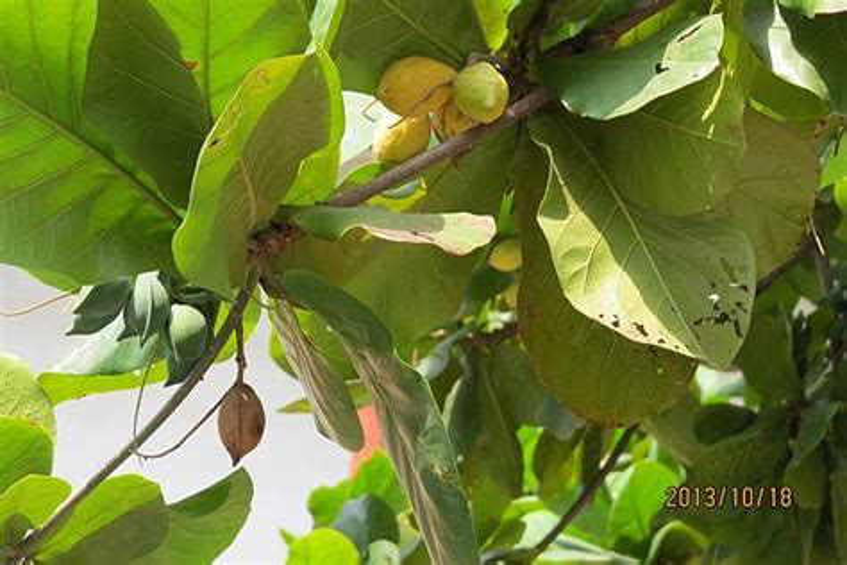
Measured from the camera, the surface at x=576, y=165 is 1.39 m away.
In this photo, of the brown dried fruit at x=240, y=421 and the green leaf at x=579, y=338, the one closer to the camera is the brown dried fruit.
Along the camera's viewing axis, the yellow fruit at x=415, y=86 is 1.36 m out.
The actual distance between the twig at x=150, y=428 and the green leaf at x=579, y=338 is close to 0.37 m.
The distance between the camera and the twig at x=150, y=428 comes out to 1.23 m.
